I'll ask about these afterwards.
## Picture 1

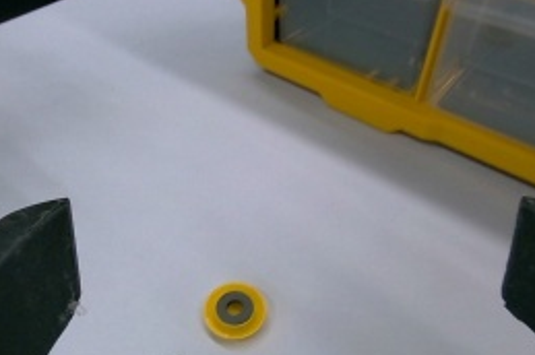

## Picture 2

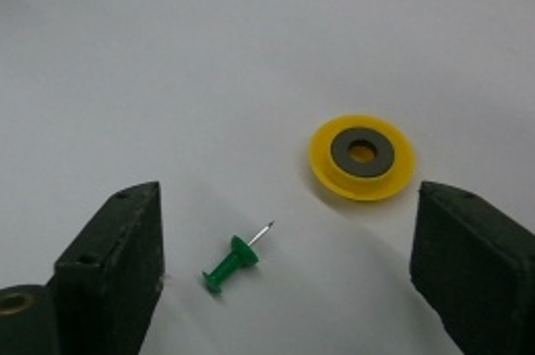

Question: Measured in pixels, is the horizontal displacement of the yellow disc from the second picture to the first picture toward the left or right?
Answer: left

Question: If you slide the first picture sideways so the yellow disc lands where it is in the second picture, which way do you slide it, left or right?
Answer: right

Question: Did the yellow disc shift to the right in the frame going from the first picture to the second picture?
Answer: yes

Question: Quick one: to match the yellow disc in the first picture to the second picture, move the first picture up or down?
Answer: up

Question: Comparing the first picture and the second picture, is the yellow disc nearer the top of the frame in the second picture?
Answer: yes

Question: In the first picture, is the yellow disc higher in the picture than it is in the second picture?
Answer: no

